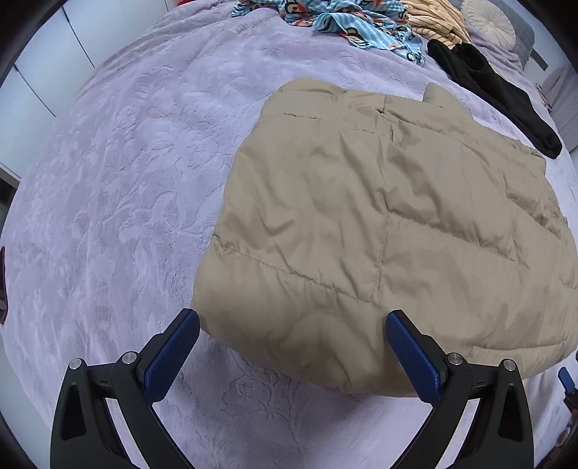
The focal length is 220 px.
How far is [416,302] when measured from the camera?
0.115m

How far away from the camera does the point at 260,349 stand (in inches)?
5.06

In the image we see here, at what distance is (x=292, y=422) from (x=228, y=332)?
0.101 meters

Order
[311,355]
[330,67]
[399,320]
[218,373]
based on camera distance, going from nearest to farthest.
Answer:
[399,320]
[311,355]
[218,373]
[330,67]

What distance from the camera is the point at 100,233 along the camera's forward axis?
0.595 ft

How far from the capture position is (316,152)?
0.147m

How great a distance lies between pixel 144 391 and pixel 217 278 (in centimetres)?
8.8

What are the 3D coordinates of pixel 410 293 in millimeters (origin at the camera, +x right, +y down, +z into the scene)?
(71, 28, 117)

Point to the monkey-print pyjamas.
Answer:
(346, 21)

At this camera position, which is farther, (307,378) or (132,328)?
(132,328)

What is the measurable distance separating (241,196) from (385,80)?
0.961ft

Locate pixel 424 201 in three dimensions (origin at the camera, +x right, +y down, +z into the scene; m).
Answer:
(0.086, -0.030, 0.123)

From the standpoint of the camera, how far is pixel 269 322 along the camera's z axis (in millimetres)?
126

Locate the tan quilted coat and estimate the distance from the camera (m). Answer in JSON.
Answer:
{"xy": [379, 224], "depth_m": 0.130}

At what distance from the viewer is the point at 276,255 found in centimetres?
13.6

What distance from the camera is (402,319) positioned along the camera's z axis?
0.325 feet

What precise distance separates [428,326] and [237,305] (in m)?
0.116

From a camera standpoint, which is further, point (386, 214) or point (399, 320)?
point (386, 214)

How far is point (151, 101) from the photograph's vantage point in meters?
0.223
